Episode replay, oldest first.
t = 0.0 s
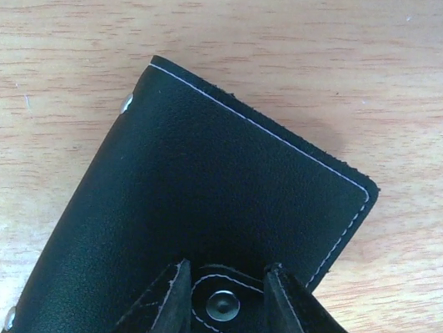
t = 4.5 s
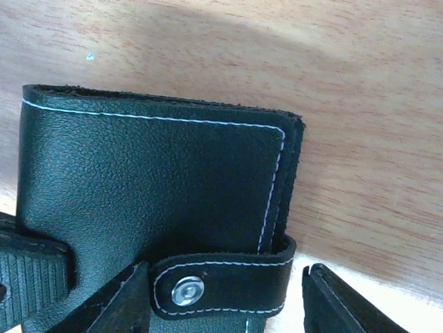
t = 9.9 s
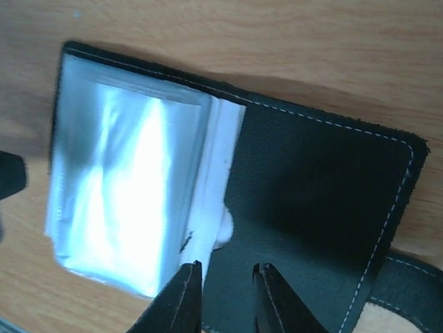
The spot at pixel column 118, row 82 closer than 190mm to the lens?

yep

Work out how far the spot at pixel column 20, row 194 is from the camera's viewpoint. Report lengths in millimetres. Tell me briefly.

193mm.

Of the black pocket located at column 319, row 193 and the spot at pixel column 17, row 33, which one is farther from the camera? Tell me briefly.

Farther: the spot at pixel column 17, row 33

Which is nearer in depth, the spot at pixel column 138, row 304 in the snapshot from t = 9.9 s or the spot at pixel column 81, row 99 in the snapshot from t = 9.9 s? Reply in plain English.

The spot at pixel column 81, row 99 in the snapshot from t = 9.9 s, it seems.

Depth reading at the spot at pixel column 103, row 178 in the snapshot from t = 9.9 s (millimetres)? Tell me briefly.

142mm, roughly.

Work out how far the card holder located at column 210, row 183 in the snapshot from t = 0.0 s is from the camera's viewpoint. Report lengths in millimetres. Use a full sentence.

The camera is 93mm from the card holder located at column 210, row 183 in the snapshot from t = 0.0 s.

